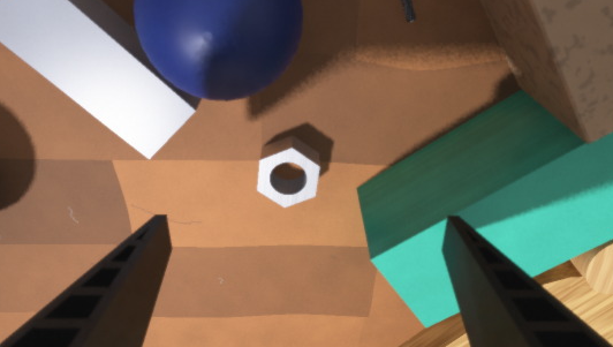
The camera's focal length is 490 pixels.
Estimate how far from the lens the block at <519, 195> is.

17.1 centimetres

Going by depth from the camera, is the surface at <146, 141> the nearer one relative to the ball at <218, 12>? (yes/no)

No

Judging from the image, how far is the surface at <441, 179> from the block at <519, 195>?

3.2 centimetres

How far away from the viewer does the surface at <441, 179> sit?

19.5 centimetres

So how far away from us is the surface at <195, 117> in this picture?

21.4 centimetres

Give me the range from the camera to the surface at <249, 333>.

27.6 centimetres

